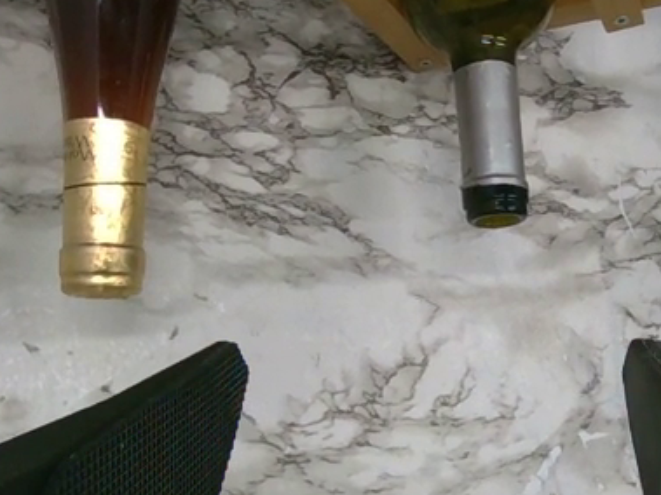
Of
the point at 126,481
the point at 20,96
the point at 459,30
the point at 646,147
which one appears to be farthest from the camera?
the point at 646,147

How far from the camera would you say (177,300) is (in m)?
0.352

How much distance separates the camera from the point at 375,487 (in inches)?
13.92

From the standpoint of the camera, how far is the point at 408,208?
39.4 cm

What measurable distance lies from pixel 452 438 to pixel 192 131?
19.4 cm

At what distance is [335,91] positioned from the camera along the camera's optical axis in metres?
0.400

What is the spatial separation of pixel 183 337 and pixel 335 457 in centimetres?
8.8

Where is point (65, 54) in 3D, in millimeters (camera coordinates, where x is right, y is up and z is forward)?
(-93, 69, 292)

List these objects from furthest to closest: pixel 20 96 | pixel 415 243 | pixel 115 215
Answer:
pixel 415 243
pixel 20 96
pixel 115 215

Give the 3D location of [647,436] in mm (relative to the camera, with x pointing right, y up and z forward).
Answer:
(57, -34, 128)

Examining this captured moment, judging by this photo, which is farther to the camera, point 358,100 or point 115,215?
point 358,100

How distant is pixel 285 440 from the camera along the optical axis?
0.348 meters

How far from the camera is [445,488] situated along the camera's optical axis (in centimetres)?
36.2

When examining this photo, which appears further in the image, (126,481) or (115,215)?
(115,215)

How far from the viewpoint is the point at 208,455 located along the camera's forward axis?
0.135m

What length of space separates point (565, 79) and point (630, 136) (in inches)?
2.16

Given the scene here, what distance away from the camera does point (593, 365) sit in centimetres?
40.1

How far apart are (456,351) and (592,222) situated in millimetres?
119

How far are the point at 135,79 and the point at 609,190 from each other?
27.6 cm

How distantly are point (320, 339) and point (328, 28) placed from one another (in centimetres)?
16.5

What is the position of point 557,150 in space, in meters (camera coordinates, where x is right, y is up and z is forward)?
(0.133, 0.057, 0.430)

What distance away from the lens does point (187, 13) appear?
39.0cm

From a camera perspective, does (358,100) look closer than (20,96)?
No
